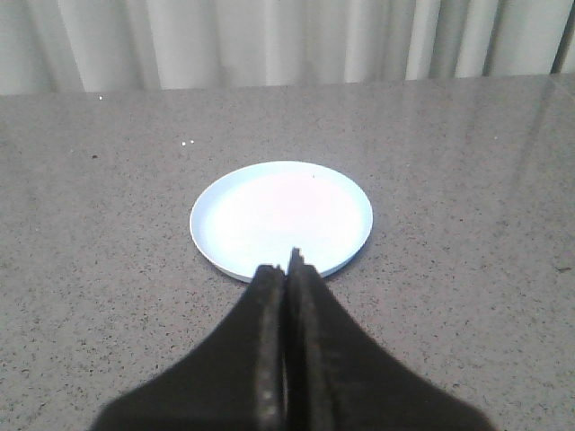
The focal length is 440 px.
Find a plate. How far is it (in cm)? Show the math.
Position in the image: (264, 210)
Edge pixels: (189, 226), (372, 213)
Size in the image = √((372 − 189)² + (226 − 213)²) = 183 px
Physical size ≈ 18.5 cm
Distance from the camera = focal length × physical size ÷ size in the image = 440 × 18.5 ÷ 183 = 44.5 cm
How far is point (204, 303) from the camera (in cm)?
38.9
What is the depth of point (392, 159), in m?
0.556
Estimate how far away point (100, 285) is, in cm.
41.0
